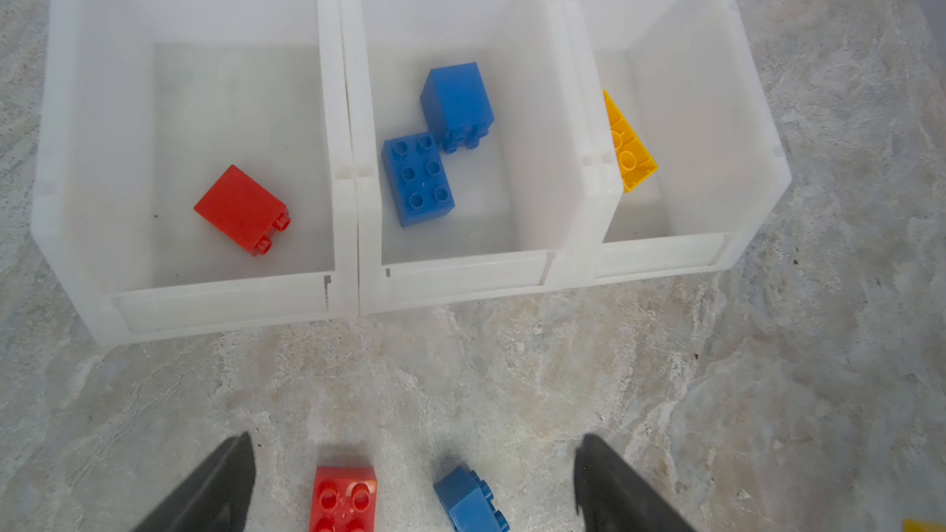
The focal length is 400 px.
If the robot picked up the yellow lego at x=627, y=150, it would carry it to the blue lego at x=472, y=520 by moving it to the left in the frame.
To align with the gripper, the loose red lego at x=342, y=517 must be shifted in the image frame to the right.
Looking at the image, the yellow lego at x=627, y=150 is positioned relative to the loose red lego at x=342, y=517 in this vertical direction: up.
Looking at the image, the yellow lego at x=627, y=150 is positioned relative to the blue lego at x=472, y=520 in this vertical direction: up.
